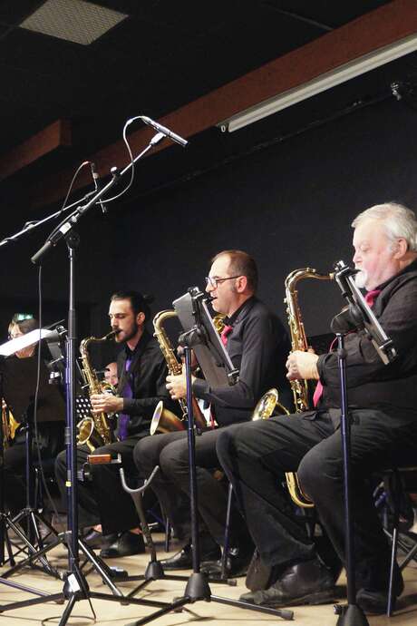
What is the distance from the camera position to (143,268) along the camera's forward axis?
27.9ft

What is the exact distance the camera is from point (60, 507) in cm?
584

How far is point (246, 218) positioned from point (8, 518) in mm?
3970

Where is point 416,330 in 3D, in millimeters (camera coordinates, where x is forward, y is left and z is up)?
(2746, -753, -64)

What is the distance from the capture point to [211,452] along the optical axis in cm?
349

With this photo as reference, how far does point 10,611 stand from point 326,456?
1.49 m

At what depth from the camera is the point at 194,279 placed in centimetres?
779

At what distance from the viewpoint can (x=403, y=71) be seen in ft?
18.6

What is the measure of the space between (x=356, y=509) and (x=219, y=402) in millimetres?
1011

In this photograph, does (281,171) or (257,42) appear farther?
(281,171)

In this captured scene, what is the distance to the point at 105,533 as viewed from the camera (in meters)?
4.43

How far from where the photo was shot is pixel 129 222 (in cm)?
879

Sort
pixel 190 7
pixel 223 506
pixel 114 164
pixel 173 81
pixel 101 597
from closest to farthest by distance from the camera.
1. pixel 101 597
2. pixel 223 506
3. pixel 190 7
4. pixel 173 81
5. pixel 114 164

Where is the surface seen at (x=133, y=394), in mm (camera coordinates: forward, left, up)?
(4793, 472, -512)

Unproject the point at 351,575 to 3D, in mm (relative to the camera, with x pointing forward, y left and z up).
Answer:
(2365, -445, -818)

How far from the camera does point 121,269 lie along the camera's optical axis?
350 inches

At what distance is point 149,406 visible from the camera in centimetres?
455

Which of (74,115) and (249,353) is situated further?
(74,115)

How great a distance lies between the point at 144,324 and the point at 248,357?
1.63m

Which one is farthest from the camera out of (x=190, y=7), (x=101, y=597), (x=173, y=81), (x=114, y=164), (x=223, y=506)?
(x=114, y=164)

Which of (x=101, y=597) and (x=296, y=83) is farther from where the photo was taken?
(x=296, y=83)

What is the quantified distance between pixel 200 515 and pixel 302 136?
4003 millimetres

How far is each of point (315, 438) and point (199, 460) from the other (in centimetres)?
70
